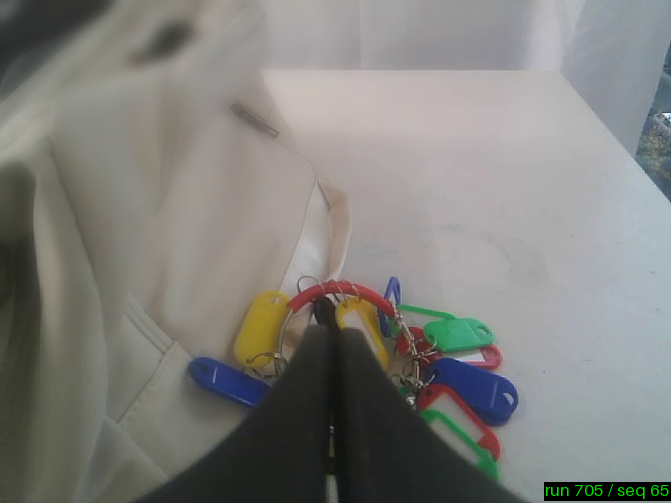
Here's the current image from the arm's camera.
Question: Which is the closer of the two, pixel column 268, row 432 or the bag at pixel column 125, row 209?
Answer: pixel column 268, row 432

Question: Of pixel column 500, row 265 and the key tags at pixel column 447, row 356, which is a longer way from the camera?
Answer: pixel column 500, row 265

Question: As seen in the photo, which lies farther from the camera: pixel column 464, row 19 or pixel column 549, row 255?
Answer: pixel column 464, row 19

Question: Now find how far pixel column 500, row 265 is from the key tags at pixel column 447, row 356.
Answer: 11.2 cm

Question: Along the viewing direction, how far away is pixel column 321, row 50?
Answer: 75.9 cm

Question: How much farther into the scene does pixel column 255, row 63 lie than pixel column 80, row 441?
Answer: 9.4 cm

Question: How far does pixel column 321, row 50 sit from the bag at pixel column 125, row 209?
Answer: 62.0 cm

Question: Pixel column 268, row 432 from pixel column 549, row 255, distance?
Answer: 36.2 cm

